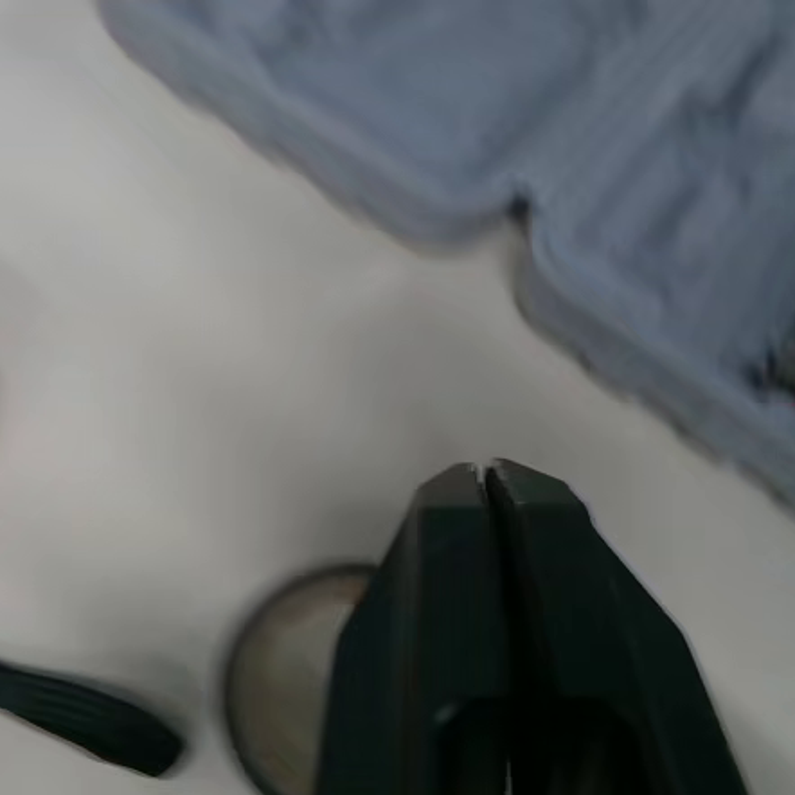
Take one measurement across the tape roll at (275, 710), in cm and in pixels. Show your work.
True size ≈ 3.6 cm
Endpoints: (256, 787), (312, 569)
Size in the image = √((312 − 256)² + (787 − 569)²) = 225 px
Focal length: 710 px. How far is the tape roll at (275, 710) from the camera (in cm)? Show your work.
Depth = focal length × true size / size in the image = 710 × 3.6 / 225 = 11.4 cm
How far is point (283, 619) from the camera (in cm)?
12.3
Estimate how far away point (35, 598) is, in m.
0.119
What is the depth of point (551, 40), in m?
0.203
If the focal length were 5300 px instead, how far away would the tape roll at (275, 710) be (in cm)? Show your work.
Depth = focal length × true size / size in the image = 5300 × 3.6 / 225 = 84.8 cm
